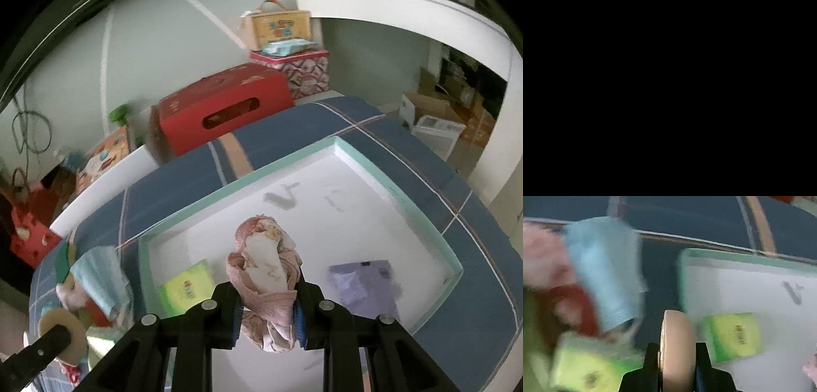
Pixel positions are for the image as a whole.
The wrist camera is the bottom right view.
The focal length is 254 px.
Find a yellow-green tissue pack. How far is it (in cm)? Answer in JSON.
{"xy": [735, 337], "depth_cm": 23.6}
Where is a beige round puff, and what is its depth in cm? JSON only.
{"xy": [675, 353], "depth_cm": 10.1}
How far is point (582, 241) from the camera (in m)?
0.183
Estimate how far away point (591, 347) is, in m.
0.168
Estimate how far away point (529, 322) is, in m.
0.170
